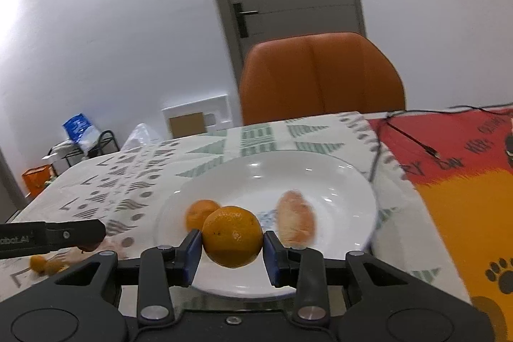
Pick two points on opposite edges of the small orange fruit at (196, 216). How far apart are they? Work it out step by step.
Actual span ≈ 3.6 cm
Edge pixels: (186, 229), (210, 200)
Apparent span = sqrt((210 - 186)^2 + (229 - 200)^2) = 38 px
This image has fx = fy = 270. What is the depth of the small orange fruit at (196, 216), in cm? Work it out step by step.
Distance from the camera = focal length * actual span / apparent span = 270 * 3.6 / 38 = 25.6 cm
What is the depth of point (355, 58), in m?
0.664
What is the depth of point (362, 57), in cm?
65.5
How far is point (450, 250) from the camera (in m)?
0.174
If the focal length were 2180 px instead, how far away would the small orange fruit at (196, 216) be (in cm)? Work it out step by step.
Distance from the camera = focal length * actual span / apparent span = 2180 * 3.6 / 38 = 206.5 cm
